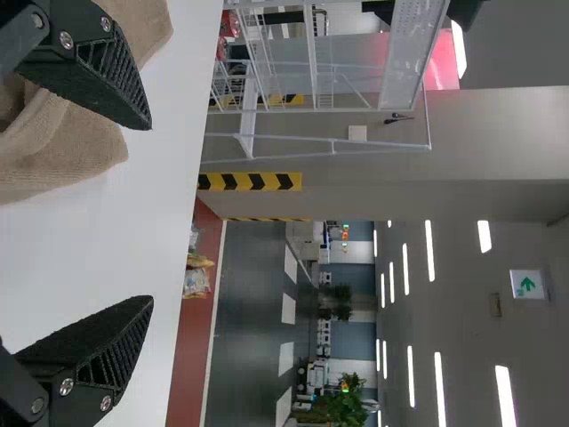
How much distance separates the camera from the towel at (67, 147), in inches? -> 11.7 inches from the camera.
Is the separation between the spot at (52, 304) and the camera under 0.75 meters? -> yes
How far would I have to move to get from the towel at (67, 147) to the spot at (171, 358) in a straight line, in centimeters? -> roughly 34.9 centimeters
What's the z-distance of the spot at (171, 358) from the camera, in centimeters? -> 51.4 centimeters.
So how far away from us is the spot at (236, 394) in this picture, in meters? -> Around 3.663 meters.
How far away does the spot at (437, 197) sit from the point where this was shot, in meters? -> Its depth is about 2.409 meters.
